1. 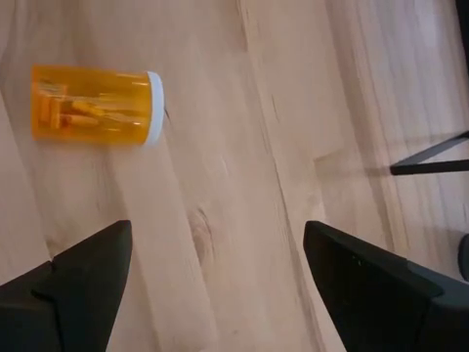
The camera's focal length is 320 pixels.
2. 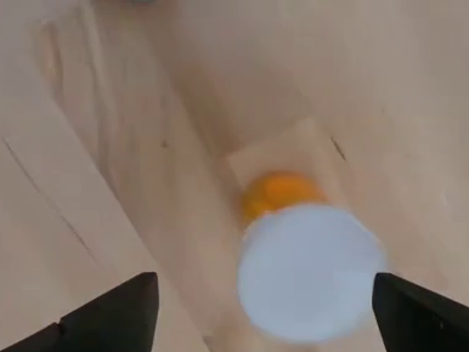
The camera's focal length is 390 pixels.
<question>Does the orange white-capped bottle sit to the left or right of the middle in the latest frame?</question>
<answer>right</answer>
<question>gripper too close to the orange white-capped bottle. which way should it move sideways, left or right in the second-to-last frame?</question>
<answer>right</answer>
